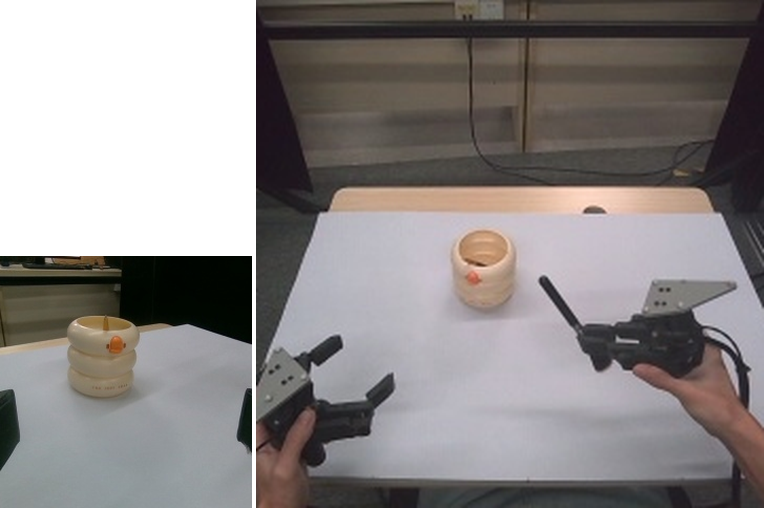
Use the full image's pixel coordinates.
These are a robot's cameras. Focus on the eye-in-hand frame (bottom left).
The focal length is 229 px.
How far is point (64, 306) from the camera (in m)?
1.64
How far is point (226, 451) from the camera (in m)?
0.25
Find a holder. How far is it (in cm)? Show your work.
Position in the image: (103, 356)
Endpoints: (67, 356), (136, 356)
Size in pixels = 136 - 67 = 69 px
Physical size: about 9.7 cm
Depth = focal length * physical size / size in pixels = 229 * 9.7 / 69 = 32.2 cm
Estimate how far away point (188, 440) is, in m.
0.27
